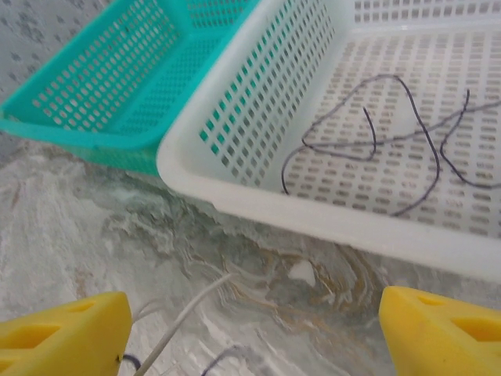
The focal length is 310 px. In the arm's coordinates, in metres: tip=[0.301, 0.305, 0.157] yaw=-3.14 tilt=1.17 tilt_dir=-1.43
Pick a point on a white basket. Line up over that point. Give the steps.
White basket: at (258, 200)
Spot straight below the gripper: (324, 374)
Gap right in the picture ≈ -0.006 m
Gap up in the picture ≈ 0.061 m
Picture right, in the arm's axes = (cos(yaw), sin(yaw)) = (cos(-3.14), sin(-3.14)) = (-1.000, -0.002)
Picture up, in the arm's axes = (-sin(yaw), cos(yaw)) = (0.002, -1.000)
Move = gap right × picture right + gap up × picture up = -0.006 × (-1.000, -0.002) + 0.061 × (0.002, -1.000) = (0.006, -0.061) m
Target = tip + move = (0.301, 0.305) + (0.006, -0.061) = (0.307, 0.244) m
Distance to move = √(0.006² + (-0.061)²) = 0.061 m
Already lined up (within 0.02 m)? 0.061 ≥ 0.02, so no
